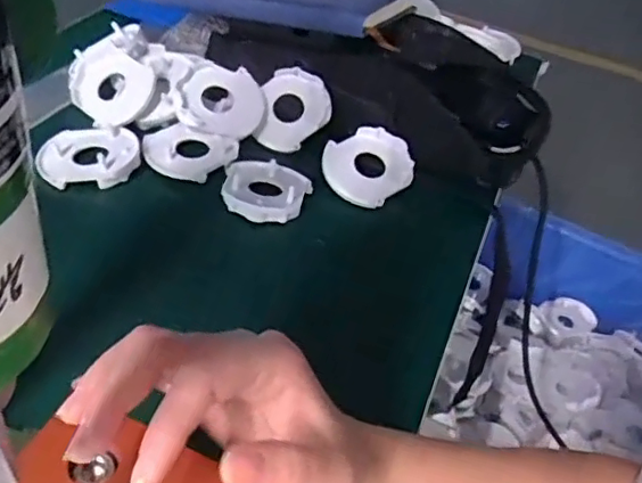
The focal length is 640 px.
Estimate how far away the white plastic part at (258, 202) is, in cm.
47.1
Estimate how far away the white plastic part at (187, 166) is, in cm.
48.0
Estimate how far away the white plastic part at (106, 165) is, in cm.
46.0
